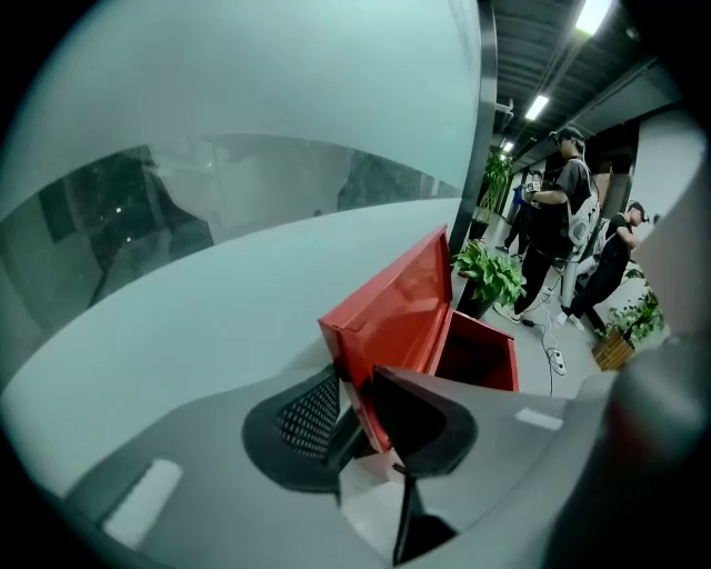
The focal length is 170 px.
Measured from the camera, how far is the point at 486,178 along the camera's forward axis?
2305mm

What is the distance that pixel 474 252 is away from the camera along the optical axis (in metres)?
0.977

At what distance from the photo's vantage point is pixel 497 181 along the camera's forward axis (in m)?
2.184

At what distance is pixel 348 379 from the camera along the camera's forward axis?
96mm

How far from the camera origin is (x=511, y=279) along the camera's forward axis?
0.815 metres

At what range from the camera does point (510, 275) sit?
82.4 cm

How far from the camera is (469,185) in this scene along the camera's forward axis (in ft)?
3.030

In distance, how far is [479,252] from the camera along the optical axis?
3.108 ft
